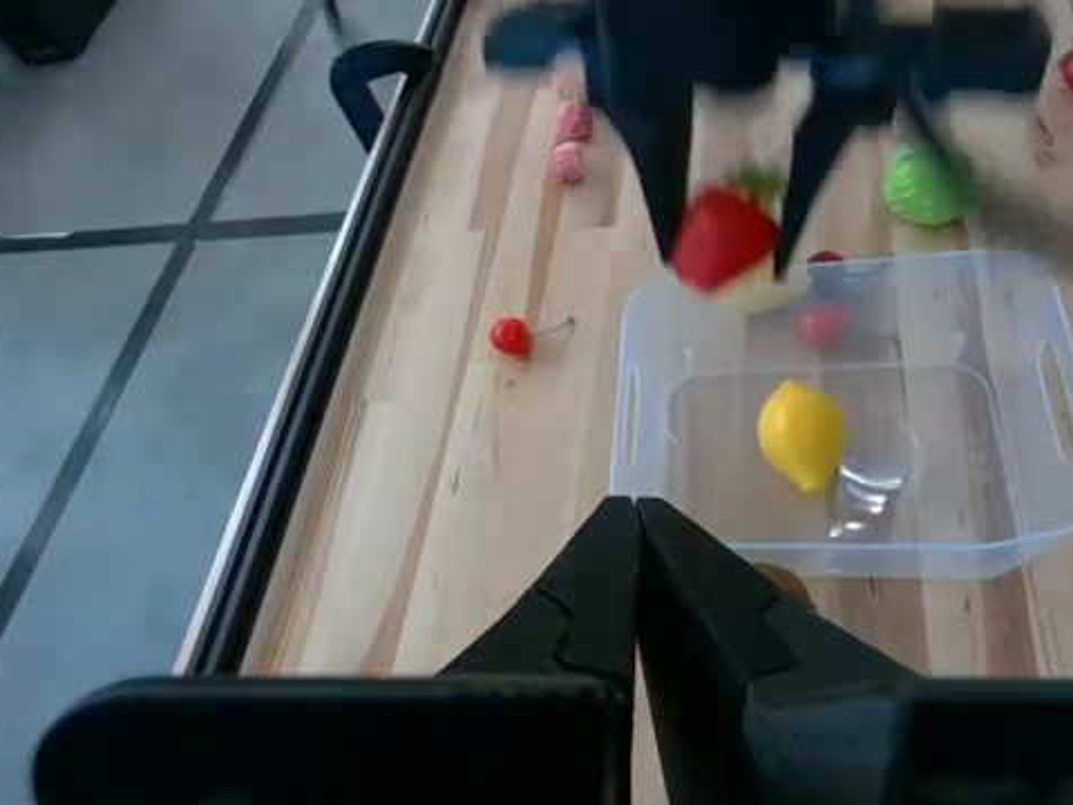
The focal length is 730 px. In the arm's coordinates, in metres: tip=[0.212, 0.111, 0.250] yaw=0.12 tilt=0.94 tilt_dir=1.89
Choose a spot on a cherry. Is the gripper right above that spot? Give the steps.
Cherry: pixel (510, 336)
Going straight down, the gripper lands at: (755, 752)
Error right in the image ≈ -0.119 m
Error up in the image ≈ 0.238 m
Image right, in the arm's axes = (cos(yaw), sin(yaw)) = (cos(0.12), sin(0.12)) = (0.993, 0.120)
Image up, in the arm's axes = (-sin(yaw), cos(yaw)) = (-0.120, 0.993)
Move = error right × image right + error up × image up = -0.119 × (0.993, 0.120) + 0.238 × (-0.120, 0.993) = (-0.147, 0.222) m
Goal = tip + move = (0.212, 0.111) + (-0.147, 0.222) = (0.065, 0.333) m
Distance to move = √((-0.147)² + 0.222²) = 0.266 m
Lined up (within 0.02 m)? 0.266 ≥ 0.02, so no
